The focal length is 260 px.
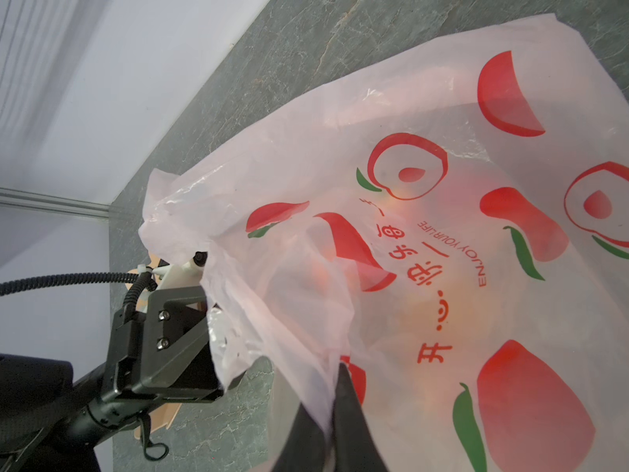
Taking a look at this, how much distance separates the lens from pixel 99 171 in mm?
700

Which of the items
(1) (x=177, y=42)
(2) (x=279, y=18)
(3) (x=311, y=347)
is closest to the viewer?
(3) (x=311, y=347)

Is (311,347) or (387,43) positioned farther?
(387,43)

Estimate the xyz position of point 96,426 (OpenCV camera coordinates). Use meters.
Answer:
(-0.165, 0.135, 0.214)

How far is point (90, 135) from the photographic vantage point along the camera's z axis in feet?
2.002

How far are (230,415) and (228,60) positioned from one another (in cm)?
54.9

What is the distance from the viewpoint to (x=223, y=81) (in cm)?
49.2

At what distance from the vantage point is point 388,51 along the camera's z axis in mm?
287

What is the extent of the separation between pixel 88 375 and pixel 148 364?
0.262 feet

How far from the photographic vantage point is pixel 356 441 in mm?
62

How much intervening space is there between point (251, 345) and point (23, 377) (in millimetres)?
215

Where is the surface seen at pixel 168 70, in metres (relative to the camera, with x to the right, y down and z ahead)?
(-0.283, -0.302, 0.523)

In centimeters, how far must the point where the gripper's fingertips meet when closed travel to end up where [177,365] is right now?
13.0

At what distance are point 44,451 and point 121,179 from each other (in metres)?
0.688

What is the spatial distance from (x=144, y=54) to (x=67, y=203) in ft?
1.657

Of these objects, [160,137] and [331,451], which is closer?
[331,451]

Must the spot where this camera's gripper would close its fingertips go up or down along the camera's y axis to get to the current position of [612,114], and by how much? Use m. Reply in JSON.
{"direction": "up", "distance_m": 0.129}

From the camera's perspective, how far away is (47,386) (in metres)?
0.210

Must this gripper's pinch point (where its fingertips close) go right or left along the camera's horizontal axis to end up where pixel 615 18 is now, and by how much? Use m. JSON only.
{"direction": "right", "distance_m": 0.217}

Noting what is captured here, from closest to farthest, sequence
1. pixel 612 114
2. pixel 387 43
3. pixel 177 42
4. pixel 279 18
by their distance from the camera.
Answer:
pixel 612 114 < pixel 387 43 < pixel 279 18 < pixel 177 42

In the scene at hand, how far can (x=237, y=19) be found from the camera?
46.8 cm

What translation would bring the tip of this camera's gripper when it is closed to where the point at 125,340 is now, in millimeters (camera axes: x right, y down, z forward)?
(-141, 23, 108)

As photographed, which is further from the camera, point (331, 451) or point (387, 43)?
point (387, 43)

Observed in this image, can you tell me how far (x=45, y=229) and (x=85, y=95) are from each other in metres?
0.400

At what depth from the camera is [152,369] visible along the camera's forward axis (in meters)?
0.182

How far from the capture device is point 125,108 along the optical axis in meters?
0.573

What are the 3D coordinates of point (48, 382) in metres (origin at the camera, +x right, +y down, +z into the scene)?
(-0.198, 0.102, 0.212)
